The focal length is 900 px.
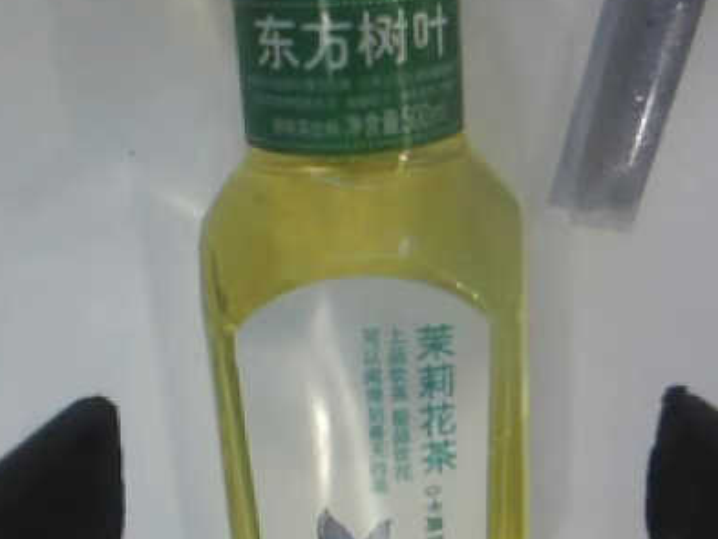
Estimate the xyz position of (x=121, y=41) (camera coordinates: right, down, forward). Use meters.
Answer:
(-0.050, -0.048, 0.188)

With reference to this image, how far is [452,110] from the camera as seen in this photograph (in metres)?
0.154

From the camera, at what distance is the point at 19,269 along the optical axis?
0.681ft

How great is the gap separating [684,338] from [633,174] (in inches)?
1.89

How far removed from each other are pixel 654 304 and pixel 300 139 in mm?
107

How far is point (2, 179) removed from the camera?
19.9cm

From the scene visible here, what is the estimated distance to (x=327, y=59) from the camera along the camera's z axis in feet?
0.469

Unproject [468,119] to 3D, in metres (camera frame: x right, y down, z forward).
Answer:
(0.024, -0.033, 0.196)

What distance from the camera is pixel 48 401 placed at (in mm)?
221

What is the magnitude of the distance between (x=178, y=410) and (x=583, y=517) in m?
0.108

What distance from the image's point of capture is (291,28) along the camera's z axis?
0.143 metres

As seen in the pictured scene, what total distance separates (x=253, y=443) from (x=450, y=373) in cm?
3.7

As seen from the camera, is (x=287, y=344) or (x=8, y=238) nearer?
(x=287, y=344)

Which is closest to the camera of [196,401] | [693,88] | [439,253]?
[439,253]

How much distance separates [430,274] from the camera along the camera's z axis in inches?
5.78

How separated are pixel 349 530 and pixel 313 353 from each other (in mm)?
35

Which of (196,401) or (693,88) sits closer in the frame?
(693,88)

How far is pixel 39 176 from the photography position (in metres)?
0.199

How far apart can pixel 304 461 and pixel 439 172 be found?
0.055m

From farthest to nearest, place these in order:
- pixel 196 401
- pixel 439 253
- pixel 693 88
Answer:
pixel 196 401
pixel 693 88
pixel 439 253

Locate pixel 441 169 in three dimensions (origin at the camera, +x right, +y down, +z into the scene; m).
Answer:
(0.014, -0.017, 0.152)

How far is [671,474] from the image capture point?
0.364ft

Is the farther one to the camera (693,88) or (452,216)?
(693,88)
